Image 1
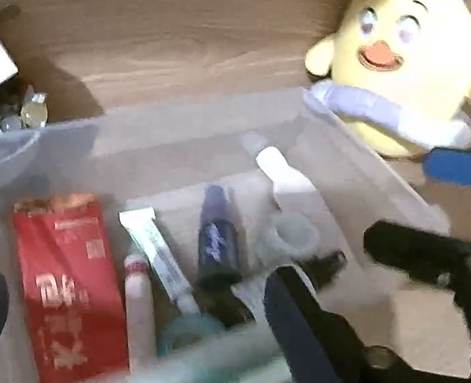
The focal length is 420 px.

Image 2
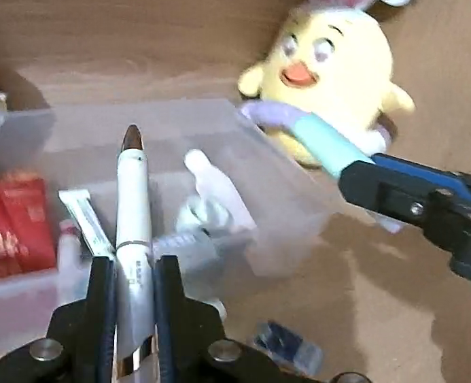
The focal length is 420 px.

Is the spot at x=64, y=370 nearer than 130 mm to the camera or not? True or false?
True.
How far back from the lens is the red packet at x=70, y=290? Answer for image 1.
221 mm.
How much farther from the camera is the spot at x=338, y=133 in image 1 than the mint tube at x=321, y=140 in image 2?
108 mm.
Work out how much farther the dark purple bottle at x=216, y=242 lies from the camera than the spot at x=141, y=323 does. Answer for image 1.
41 mm.
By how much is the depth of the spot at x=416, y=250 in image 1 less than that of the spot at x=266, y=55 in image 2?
369 mm.
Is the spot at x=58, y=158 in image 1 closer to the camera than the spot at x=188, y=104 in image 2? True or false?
True.
